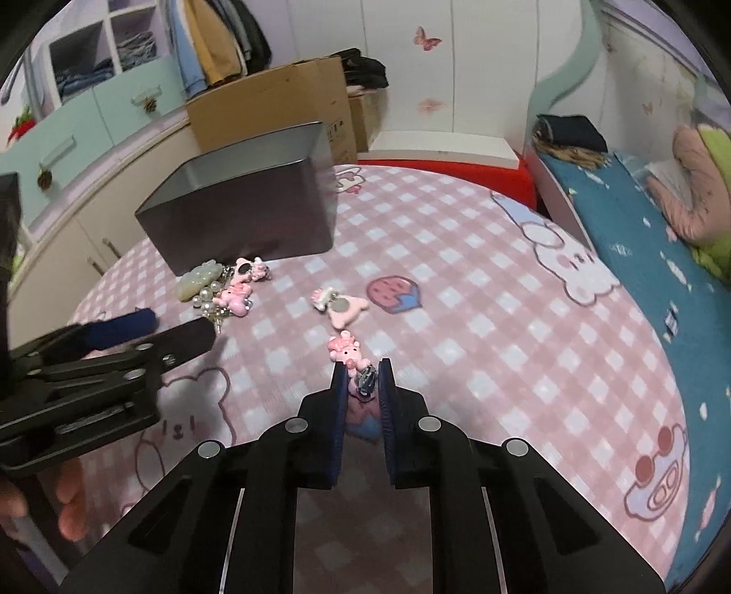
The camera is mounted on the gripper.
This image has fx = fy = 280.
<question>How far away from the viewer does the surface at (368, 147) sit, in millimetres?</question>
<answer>1082</answer>
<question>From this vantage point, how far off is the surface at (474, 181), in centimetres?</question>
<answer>102.6</answer>
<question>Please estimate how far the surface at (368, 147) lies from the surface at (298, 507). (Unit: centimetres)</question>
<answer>124.7</answer>
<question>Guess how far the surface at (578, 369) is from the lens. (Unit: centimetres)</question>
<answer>11.3</answer>
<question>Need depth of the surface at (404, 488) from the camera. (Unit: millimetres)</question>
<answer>66</answer>
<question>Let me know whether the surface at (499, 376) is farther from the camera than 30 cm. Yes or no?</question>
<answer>no</answer>
